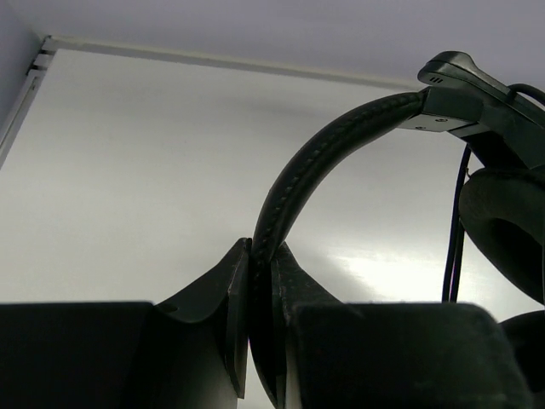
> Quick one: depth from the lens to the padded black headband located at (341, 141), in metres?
Around 0.120 metres.
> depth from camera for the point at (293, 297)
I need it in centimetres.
Approximately 8.3 centimetres.
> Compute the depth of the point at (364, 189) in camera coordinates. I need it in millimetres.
The camera is 403 millimetres from the point at (364, 189).
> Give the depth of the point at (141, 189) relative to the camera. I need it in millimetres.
The depth is 413 millimetres.
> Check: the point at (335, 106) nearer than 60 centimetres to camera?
yes
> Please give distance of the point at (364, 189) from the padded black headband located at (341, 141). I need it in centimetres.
approx 29.6 centimetres
